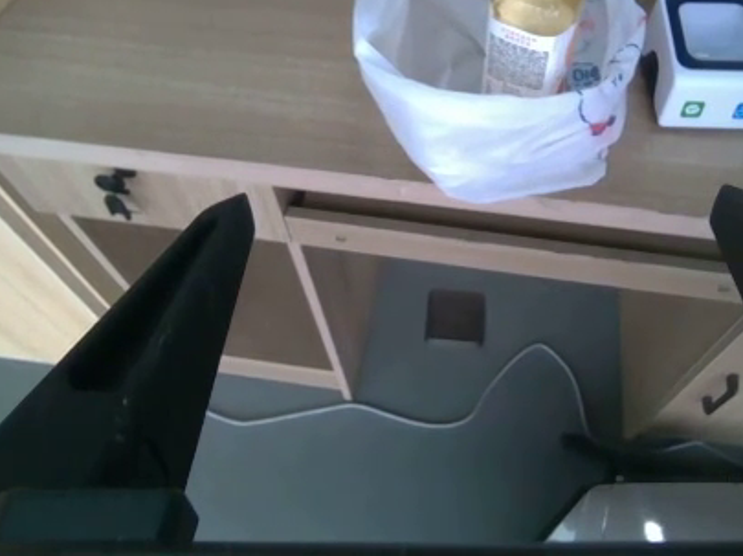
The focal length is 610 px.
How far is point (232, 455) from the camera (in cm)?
105.6
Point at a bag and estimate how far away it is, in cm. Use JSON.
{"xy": [503, 145], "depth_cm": 42.2}
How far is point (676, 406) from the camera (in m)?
0.875
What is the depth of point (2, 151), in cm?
53.8
